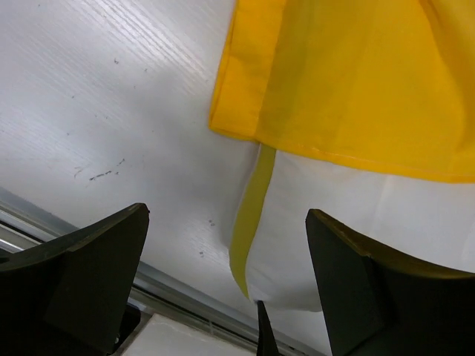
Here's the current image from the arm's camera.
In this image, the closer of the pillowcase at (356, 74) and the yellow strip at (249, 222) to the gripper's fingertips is the yellow strip.
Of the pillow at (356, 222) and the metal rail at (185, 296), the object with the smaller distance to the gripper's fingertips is the pillow.
